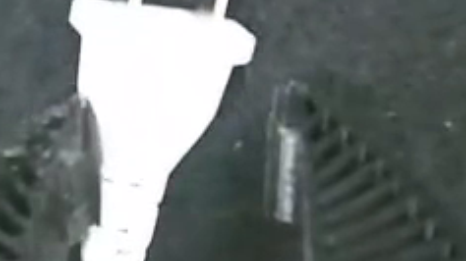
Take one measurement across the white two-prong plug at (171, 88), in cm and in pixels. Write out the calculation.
Actual size: about 2.0 cm
Endpoints: (76, 92), (226, 86)
Size in pixels = sqrt((226 - 76)^2 + (92 - 86)^2) = 150 px
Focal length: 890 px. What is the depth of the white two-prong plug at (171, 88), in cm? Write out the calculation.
Depth = focal length * actual size / size in pixels = 890 * 2.0 / 150 = 11.9 cm
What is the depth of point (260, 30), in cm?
12.8
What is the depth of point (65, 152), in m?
0.112
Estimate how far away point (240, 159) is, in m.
0.133
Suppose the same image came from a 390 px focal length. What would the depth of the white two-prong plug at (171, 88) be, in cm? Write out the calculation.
Depth = focal length * actual size / size in pixels = 390 * 2.0 / 150 = 5.2 cm
